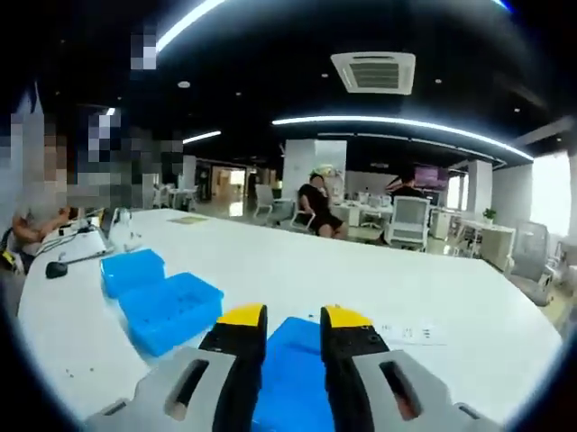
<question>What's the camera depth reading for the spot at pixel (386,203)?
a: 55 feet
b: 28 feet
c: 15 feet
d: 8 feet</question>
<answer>c</answer>
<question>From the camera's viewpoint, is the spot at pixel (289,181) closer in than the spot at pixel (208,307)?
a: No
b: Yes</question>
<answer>a</answer>
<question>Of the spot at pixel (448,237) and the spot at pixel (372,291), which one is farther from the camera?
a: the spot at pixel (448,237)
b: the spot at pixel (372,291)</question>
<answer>a</answer>
